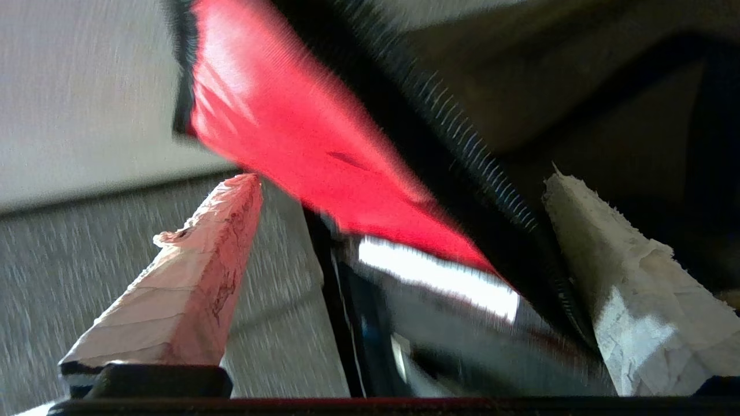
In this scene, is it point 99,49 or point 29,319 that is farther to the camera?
point 29,319

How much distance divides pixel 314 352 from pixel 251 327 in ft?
0.43

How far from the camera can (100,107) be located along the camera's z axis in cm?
27.6

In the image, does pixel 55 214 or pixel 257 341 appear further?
pixel 257 341

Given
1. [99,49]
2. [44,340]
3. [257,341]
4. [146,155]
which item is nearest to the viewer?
[99,49]

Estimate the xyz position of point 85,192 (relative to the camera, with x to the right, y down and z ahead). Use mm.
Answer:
(-423, -26, 544)

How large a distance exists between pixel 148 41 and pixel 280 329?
570 millimetres

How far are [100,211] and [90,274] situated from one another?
0.09 m

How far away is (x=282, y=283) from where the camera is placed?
65.9 centimetres

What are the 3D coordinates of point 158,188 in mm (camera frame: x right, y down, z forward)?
(-338, -35, 588)

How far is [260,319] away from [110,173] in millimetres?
340

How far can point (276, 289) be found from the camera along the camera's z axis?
65.4 cm

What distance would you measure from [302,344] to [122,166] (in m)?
0.43

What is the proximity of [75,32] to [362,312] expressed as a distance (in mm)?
299

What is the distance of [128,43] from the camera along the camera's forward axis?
0.664 ft

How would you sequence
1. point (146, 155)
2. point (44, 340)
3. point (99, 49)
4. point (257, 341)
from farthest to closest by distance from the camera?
point (257, 341) > point (44, 340) > point (146, 155) > point (99, 49)

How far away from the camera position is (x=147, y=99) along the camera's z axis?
0.28 meters

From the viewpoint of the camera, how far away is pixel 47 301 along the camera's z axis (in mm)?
520

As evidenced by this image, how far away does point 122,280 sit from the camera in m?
0.56

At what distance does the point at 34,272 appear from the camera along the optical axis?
51.6 cm

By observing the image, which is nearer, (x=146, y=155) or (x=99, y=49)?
(x=99, y=49)

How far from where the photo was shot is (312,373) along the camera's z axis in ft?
2.30

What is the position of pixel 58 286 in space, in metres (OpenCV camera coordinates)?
(-0.446, 0.110, 0.526)
